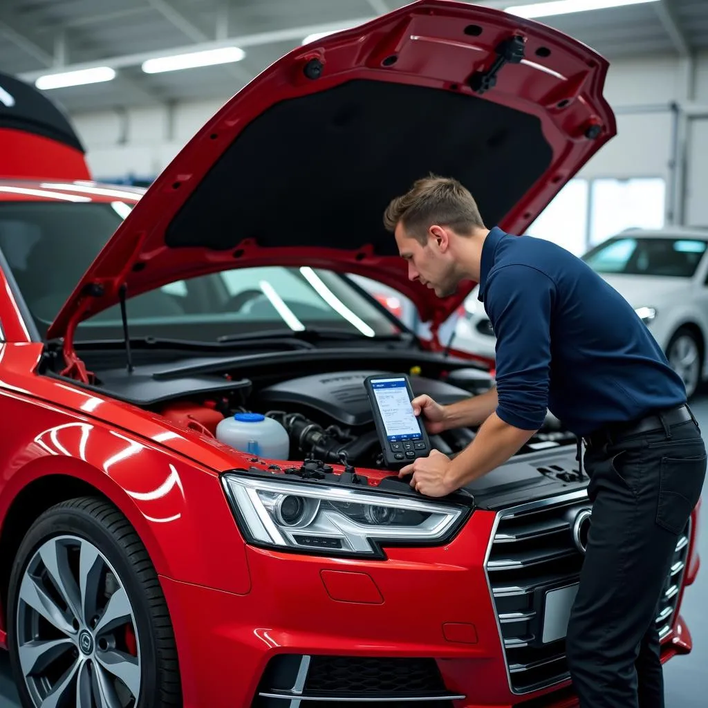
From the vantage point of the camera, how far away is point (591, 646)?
178 centimetres

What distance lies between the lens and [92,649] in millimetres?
1954

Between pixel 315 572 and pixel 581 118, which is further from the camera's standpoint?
pixel 581 118

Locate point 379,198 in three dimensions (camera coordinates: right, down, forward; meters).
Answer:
(0.08, -0.50, 2.79)

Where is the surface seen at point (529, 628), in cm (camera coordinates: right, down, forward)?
(37, 57, 180)

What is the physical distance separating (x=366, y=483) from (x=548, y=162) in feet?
4.60

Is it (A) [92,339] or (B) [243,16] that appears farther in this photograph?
(B) [243,16]

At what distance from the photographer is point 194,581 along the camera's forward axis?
67.5 inches

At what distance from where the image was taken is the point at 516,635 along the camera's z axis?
1.78 metres

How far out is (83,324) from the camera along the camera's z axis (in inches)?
106

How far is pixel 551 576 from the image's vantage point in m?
1.88

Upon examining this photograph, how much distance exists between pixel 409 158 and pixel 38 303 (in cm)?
120

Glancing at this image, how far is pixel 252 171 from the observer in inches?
93.1

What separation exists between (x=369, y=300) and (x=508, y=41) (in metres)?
1.50

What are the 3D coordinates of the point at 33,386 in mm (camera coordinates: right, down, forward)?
(-810, 83, 2168)

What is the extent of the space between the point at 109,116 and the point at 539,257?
19.9 metres

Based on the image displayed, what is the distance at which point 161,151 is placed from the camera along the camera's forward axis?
18.4 m

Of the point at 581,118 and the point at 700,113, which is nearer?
the point at 581,118

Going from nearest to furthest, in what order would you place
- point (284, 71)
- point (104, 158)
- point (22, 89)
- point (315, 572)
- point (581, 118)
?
point (315, 572) < point (284, 71) < point (581, 118) < point (22, 89) < point (104, 158)

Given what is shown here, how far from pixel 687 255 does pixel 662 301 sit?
102 cm

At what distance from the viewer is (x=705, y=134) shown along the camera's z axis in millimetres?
12805

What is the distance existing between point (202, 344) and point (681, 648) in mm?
1639

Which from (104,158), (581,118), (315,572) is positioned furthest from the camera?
(104,158)
